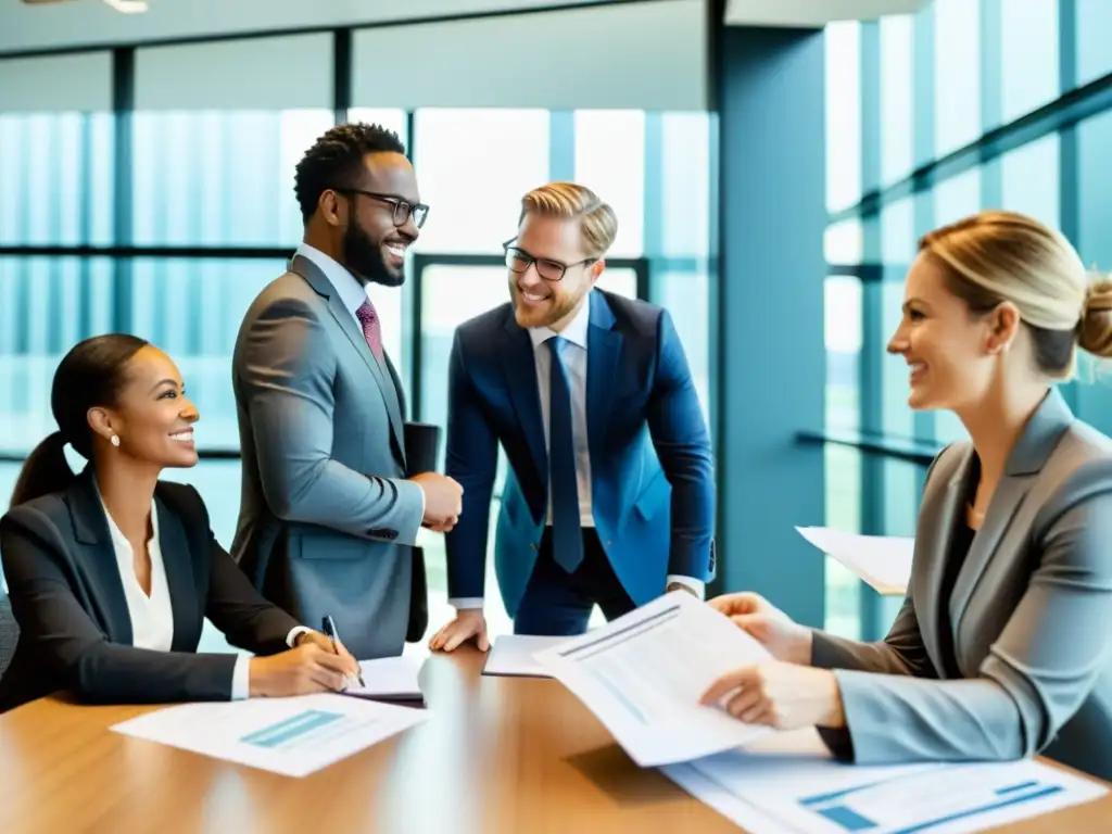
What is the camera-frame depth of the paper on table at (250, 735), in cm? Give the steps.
Edges: (115, 732), (425, 710)
Actual size parallel to the image plane ~ 39.0 cm
Size in pixels = sqrt((425 - 115)**2 + (732 - 710)**2) = 311 px
Focal length ~ 1030 px
Distance from the camera = focal length * actual size / size in pixels = 1030 * 39.0 / 311 = 129.2 cm
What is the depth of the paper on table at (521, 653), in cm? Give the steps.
Edges: (481, 672), (572, 637)
Actual size parallel to the image plane ~ 16.3 cm
Size in pixels = sqrt((572 - 481)**2 + (672 - 637)**2) = 97 px
Distance from the camera = focal length * actual size / size in pixels = 1030 * 16.3 / 97 = 173.1 cm
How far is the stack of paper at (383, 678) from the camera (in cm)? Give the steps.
Edges: (343, 692), (424, 702)
Actual size parallel to the image plane ~ 12.2 cm
Size in pixels = sqrt((424 - 343)**2 + (702 - 692)**2) = 82 px
Distance from the camera = focal length * actual size / size in pixels = 1030 * 12.2 / 82 = 153.2 cm
